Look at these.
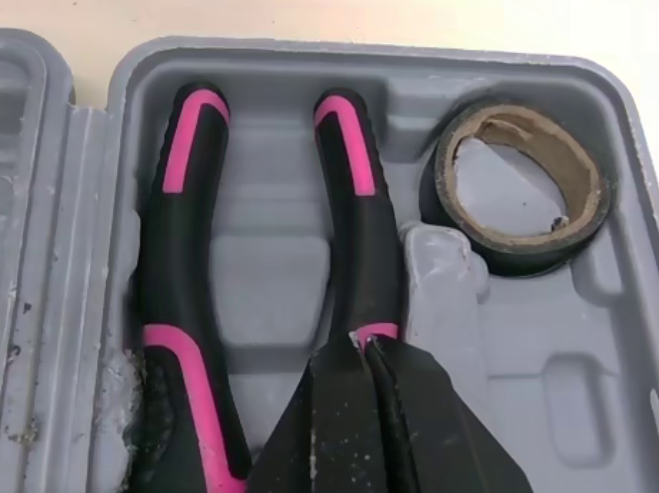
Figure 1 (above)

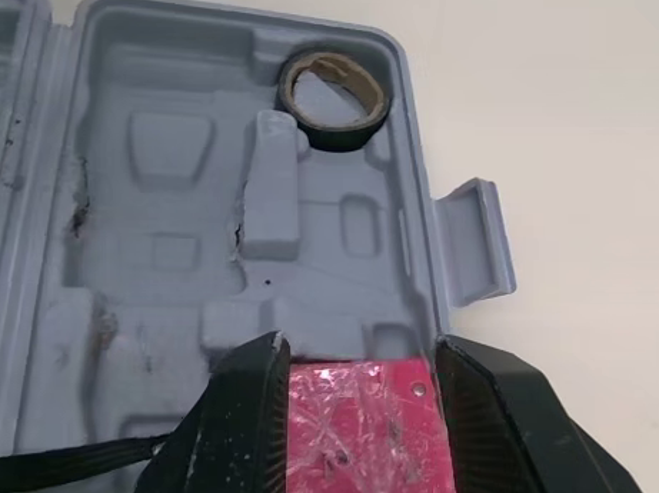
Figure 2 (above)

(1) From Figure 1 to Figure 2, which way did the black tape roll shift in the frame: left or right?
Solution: Left.
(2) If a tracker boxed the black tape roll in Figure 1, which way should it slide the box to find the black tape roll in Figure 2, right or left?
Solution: Left.
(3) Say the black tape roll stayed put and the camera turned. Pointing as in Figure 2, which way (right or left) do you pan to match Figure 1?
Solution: Left.
